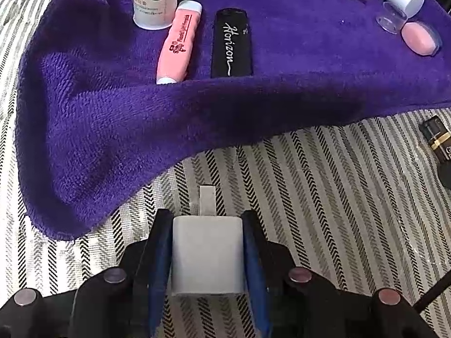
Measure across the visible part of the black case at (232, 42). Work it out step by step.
Real size ≈ 2.3 cm
Opposite edges: (212, 42), (251, 42)
Size in pixels = 251 - 212 = 39 px
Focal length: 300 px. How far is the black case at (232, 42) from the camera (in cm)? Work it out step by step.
Distance from the camera = focal length × real size / size in pixels = 300 × 2.3 / 39 = 17.7 cm
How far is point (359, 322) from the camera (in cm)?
5.9
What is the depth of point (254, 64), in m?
0.173
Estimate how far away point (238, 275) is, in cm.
9.7
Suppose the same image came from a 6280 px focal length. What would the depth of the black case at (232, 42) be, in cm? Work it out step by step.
Distance from the camera = focal length × real size / size in pixels = 6280 × 2.3 / 39 = 370.4 cm
